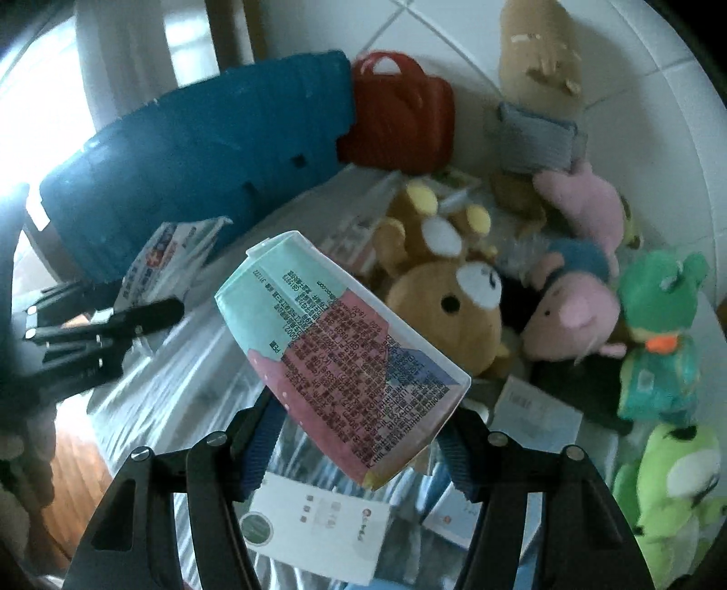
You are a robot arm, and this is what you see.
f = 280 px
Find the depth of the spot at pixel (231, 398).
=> Approximately 273 mm
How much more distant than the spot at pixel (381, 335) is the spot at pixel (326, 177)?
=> Approximately 468 mm
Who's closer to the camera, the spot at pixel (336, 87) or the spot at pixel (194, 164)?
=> The spot at pixel (194, 164)
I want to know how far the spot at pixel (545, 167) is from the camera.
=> Approximately 342 mm
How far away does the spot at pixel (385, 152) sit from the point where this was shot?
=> Approximately 532 mm
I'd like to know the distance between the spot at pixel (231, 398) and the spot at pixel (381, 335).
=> Approximately 251 mm
